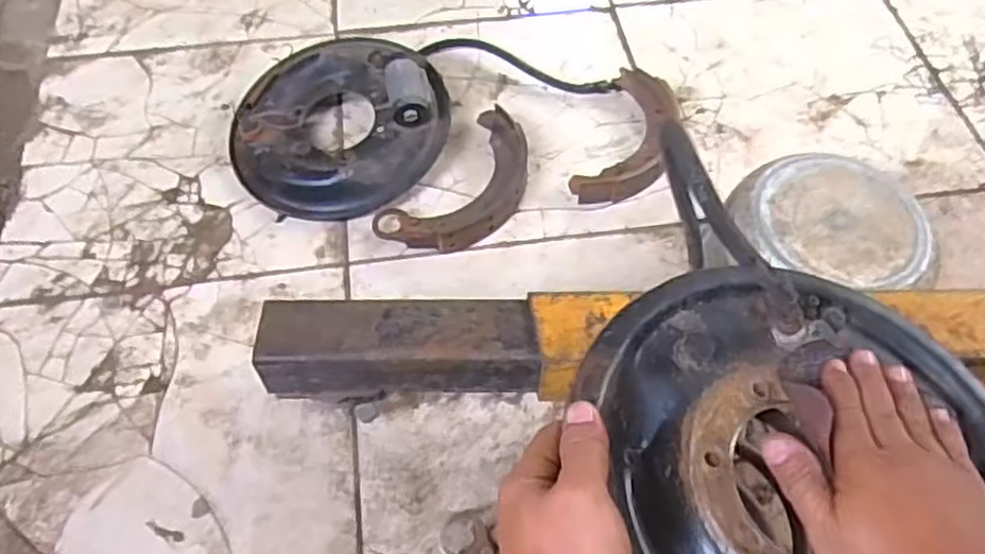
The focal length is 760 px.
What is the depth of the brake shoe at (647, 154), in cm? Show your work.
Opposite edges: (645, 71), (583, 204)
Real span across the view: about 18.3 cm
Span in the image = sqrt((645 - 583)^2 + (204 - 71)^2) = 147 px
Depth = focal length * real span / span in the image = 760 * 18.3 / 147 = 94.6 cm
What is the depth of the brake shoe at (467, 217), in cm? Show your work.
Opposite edges: (381, 239), (510, 115)
Real span across the view: about 21.5 cm
Span in the image = sqrt((510 - 381)^2 + (239 - 115)^2) = 179 px
Depth = focal length * real span / span in the image = 760 * 21.5 / 179 = 91.3 cm
